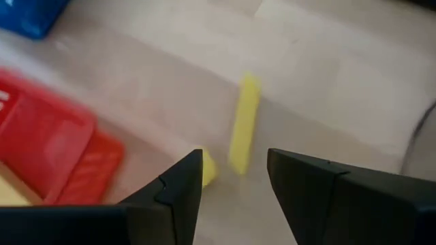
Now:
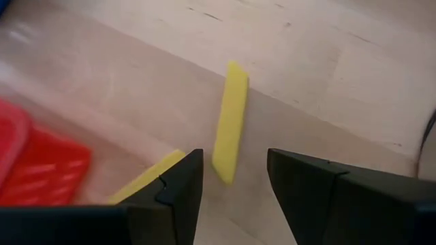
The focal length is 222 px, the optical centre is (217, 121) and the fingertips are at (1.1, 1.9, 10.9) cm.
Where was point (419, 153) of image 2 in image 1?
[408, 153]
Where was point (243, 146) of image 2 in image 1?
[254, 145]
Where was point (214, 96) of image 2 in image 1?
[229, 102]
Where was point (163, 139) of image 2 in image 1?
[185, 137]
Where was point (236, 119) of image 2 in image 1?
[248, 122]
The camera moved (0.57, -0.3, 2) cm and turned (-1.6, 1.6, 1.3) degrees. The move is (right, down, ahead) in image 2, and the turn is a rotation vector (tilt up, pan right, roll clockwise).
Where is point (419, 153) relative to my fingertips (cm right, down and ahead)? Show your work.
Same point in image 1: (408, 153)
Lens distortion: small
Corrected for the turn = (408, 153) rotated by (1.6, -1.6, -1.3) degrees = (397, 142)
Shift in x = 397 - 419 = -22 px
Pixels from centre = 397 - 217 = 180 px
Depth = (focal length * move right - pixels from centre * move ahead) / shift = (222 * 0.57 - 180 * 2) / (-22) = (126.54 - 360) / (-22) = -233.46 / (-22) = 10.6 cm
Right of the camera ≈ 9.8 cm
Down from the camera ≈ 1.6 cm
From the fingertips = (right, down, depth) - fingertips = (9.8, 1.6, 10.6) - (1.1, 1.9, 10.9) = (8.7, -0.3, -0.3) cm
Would closing now pinch that exact spot? no
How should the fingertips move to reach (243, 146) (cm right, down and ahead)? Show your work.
Same point in image 1: (254, 145)
Lens distortion: small
Corrected for the turn = (254, 145) rotated by (1.6, -1.6, -1.3) degrees = (248, 138)
Shift in y = 138 - 146 = -8 px, too small to triangulate
Depth ≈ 11.6 cm
Right of the camera = (x - centre x) * depth / focal length = (243 - 217) * 11.6 / 222 = 1.4 cm
Down from the camera = (y - centre y) * depth / focal length = (146 - 121) * 11.6 / 222 = 1.3 cm
From the fingertips = (right, down, depth) - fingertips = (1.4, 1.3, 11.6) - (1.1, 1.9, 10.9) = (0.3, -0.6, 0.7) cm
Would closing now pinch that exact spot? maybe
